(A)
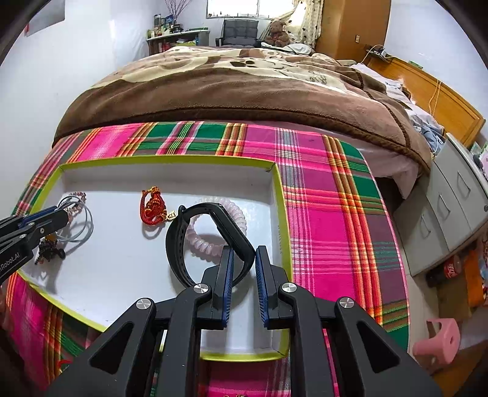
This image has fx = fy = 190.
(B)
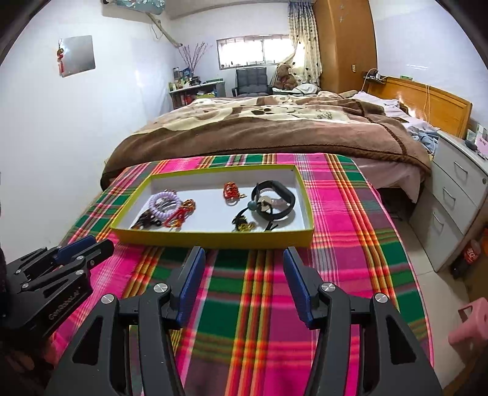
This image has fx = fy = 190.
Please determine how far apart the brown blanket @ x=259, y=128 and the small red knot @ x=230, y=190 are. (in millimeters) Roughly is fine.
576mm.
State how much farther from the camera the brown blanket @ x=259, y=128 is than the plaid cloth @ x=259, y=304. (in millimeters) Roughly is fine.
610mm.
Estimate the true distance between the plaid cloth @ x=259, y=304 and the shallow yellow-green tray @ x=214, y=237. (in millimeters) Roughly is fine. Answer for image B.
91mm.
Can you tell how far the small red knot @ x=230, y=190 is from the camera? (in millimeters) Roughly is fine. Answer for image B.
301mm.
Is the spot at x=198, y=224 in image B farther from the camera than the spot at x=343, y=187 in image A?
Yep.
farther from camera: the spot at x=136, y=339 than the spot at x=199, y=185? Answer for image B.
Nope.
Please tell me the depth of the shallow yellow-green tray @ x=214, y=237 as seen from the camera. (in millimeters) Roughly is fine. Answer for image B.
210mm.
